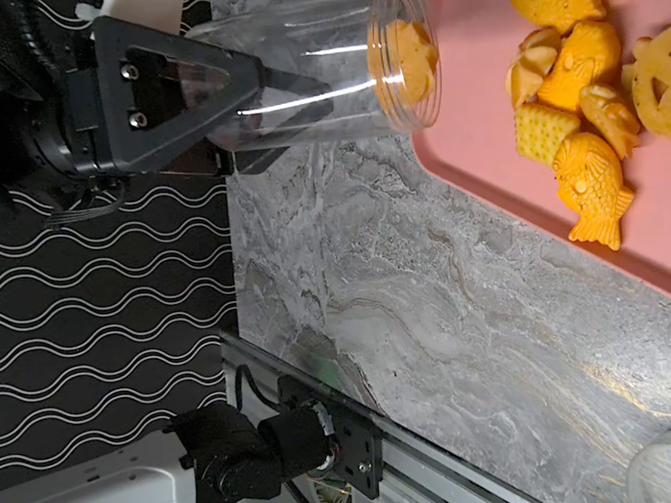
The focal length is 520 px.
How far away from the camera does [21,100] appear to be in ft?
1.14

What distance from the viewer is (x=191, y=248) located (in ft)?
2.68

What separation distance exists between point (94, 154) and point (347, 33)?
0.497 feet

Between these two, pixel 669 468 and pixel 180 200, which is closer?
pixel 669 468

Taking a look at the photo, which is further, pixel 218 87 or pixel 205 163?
pixel 205 163

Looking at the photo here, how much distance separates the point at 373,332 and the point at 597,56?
1.033 feet

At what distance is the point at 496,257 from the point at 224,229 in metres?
0.56

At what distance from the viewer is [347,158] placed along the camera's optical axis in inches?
19.74

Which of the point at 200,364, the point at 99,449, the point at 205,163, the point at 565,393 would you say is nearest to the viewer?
the point at 565,393

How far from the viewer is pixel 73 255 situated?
75.0 cm

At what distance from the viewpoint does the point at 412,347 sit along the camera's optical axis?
44.6cm

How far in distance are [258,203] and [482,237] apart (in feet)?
1.23

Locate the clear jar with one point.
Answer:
[302, 56]

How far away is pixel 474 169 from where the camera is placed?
0.36 metres

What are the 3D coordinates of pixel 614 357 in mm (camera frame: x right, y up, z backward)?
(164, -58, -276)

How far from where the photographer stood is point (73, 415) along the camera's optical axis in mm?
762

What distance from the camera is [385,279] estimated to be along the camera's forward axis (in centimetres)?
47.1

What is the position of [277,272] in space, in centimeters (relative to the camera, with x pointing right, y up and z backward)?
(-6.2, -2.4, -65.7)
